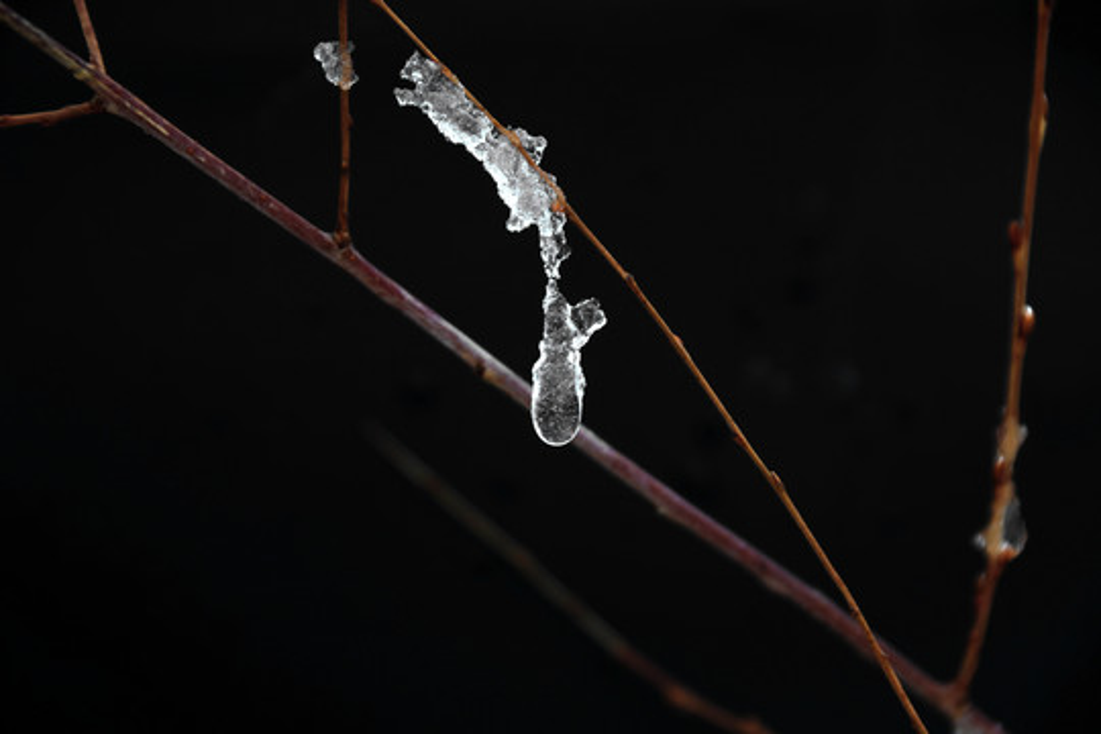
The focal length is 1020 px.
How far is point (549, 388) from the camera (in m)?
0.155
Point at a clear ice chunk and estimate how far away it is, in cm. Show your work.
Pixel: (525, 213)
Endpoints: (418, 54), (578, 429)
Size in pixels = sqrt((578 - 418)^2 + (429 - 54)^2) = 408 px
Physical size: about 6.2 cm
Distance = focal length * physical size / size in pixels = 1020 * 6.2 / 408 = 15.5 cm
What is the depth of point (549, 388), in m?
0.155
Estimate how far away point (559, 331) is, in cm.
16.0
